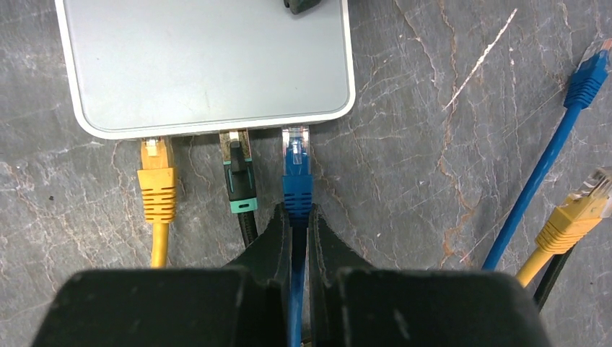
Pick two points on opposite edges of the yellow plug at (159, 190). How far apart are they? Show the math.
Actual size ≈ 4.3 cm
Opposite edges: (152, 139), (167, 243)
Size in the image = √((167 − 152)² + (243 − 139)²) = 105 px
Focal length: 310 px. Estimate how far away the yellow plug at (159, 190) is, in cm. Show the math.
Distance = focal length × actual size / size in the image = 310 × 4.3 / 105 = 12.7 cm
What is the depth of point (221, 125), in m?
0.12
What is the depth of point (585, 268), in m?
0.21
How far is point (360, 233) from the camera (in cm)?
16.6
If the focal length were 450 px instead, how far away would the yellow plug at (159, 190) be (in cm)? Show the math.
Distance = focal length × actual size / size in the image = 450 × 4.3 / 105 = 18.4 cm
